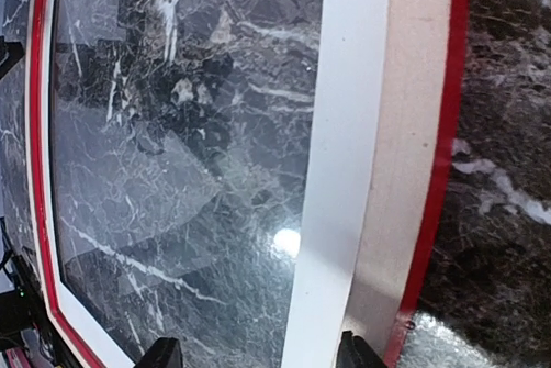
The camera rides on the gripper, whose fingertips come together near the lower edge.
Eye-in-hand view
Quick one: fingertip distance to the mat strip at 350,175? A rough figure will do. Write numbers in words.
six centimetres

